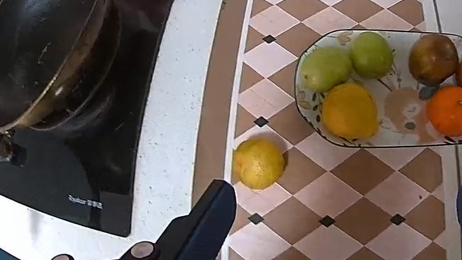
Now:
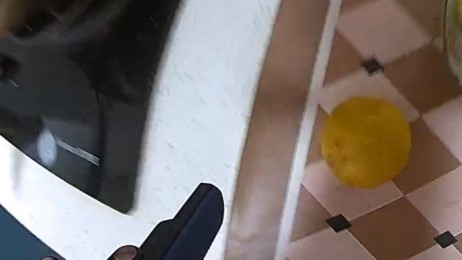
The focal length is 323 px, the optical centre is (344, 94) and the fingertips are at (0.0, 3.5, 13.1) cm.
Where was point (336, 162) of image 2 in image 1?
[241, 176]
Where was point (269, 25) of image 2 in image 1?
[199, 107]
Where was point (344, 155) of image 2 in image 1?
[243, 170]
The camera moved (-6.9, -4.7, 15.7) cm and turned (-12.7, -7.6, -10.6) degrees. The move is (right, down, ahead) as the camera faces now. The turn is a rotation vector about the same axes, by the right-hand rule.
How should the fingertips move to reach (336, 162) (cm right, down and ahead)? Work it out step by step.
Match in image 1: (241, 176)
Lens distortion: small
Without the rotation = (241, 176) rotated by (12.7, 7.6, 10.6) degrees = (282, 86)
Disparity in y = 86 - 162 = -76 px
Pixels from centre = 86 - 94 = -8 px
Depth = (focal length × move down - pixels from centre × move ahead) / disparity = (323 × (-4.7) - (-8) × 15.7) / (-76) = (-1518.1 - (-125.6)) / (-76) = -1392.5 / (-76) = 18.3 cm
Right of the camera = (x - centre x) × depth / focal length = (336 - 344) × 18.3 / 323 = -0.5 cm
Down from the camera = (y - centre y) × depth / focal length = (162 - 94) × 18.3 / 323 = 3.9 cm
From the fingertips = (right, down, depth) - fingertips = (-0.5, 3.9, 18.3) - (0.0, 3.5, 13.1) = (-0.5, 0.4, 5.2) cm
Is that point where the fingertips would close? no
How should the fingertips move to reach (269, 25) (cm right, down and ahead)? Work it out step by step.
Match in image 1: (199, 107)
Lens distortion: too large to triangulate
Estimated depth ≈ 24.8 cm
Right of the camera ≈ -5.9 cm
Down from the camera ≈ -5.5 cm
From the fingertips = (right, down, depth) - fingertips = (-5.9, -5.5, 24.8) - (0.0, 3.5, 13.1) = (-5.9, -9.0, 11.7) cm
Is that point where the fingertips would close? no
